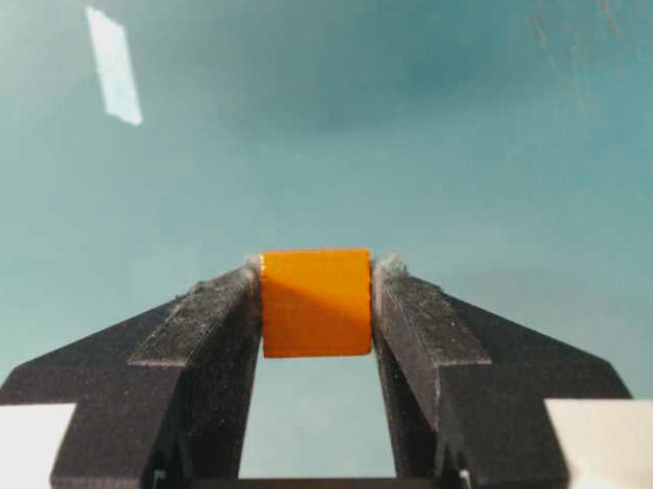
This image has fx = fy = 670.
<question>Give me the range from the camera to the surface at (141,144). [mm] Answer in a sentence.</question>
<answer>The surface at (141,144) lies at roughly 245 mm from the camera.</answer>
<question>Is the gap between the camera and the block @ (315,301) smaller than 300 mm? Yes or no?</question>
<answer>yes</answer>
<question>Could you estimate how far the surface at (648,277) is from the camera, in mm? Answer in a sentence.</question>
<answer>The distance between the lens and the surface at (648,277) is 246 mm.</answer>
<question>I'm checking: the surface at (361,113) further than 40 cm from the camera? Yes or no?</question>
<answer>no</answer>
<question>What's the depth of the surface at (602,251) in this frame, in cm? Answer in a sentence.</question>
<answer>In camera coordinates, the surface at (602,251) has a depth of 24.5 cm.</answer>
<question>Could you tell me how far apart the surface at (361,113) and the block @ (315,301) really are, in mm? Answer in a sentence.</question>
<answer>The real-world distance between the surface at (361,113) and the block @ (315,301) is approximately 107 mm.</answer>
